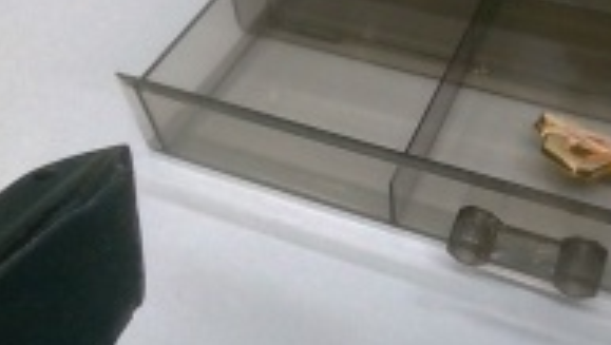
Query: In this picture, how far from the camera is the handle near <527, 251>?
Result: 6.0 inches.
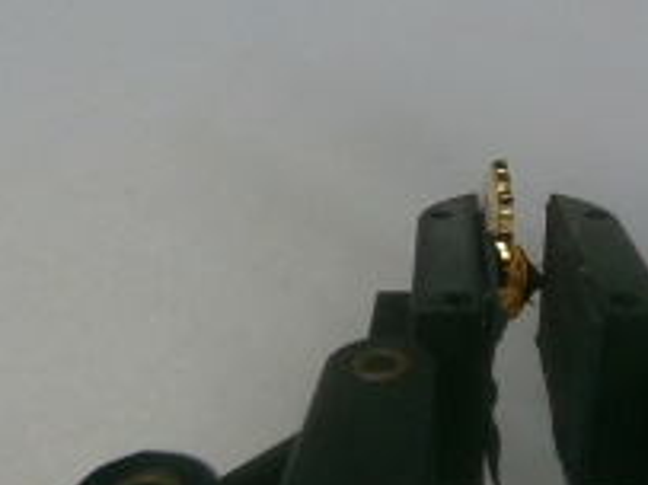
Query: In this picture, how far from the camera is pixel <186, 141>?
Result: 7.4 inches.
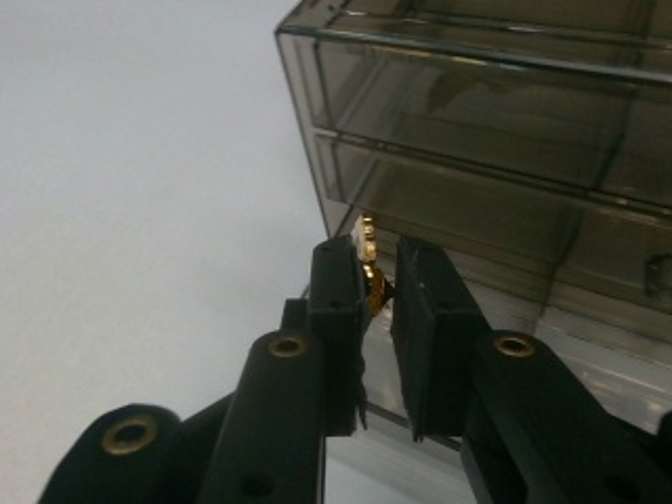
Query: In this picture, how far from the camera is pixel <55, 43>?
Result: 13.4 inches.
